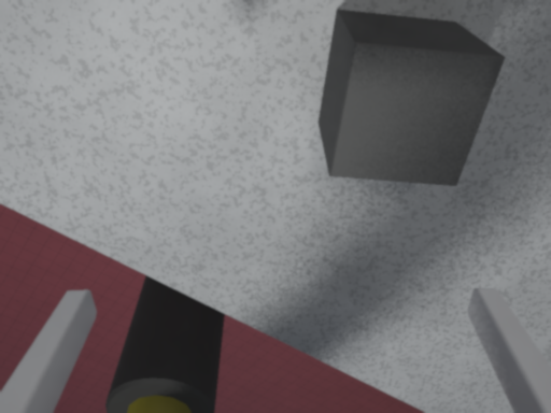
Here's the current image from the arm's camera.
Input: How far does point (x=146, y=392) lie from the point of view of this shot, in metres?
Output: Approx. 0.366 metres
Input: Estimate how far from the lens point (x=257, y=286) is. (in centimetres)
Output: Approx. 32.9 centimetres
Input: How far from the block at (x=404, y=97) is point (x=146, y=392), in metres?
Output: Approx. 0.303 metres
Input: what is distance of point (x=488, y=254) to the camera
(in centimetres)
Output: Approx. 31.5 centimetres
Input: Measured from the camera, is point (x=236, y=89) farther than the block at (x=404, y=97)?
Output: Yes
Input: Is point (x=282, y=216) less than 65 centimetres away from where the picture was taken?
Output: Yes
